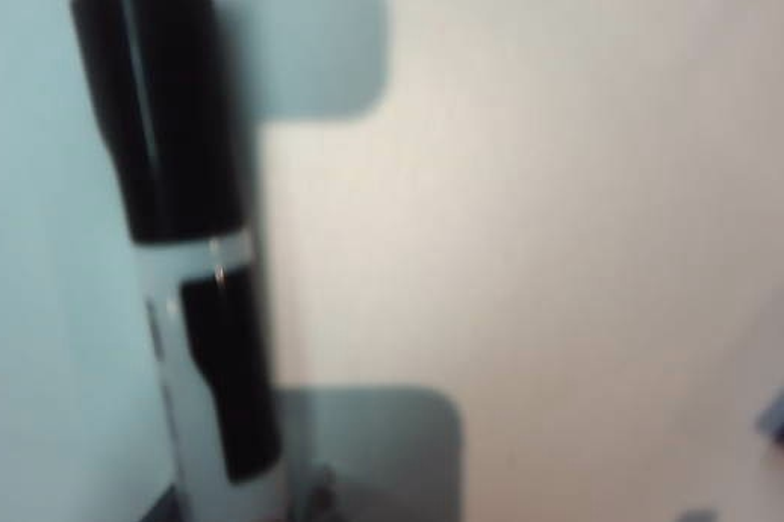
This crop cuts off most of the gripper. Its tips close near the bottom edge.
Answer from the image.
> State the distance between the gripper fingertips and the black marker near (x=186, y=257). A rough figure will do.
4 centimetres
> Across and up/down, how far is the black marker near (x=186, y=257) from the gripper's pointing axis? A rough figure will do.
1 centimetre left; 4 centimetres up
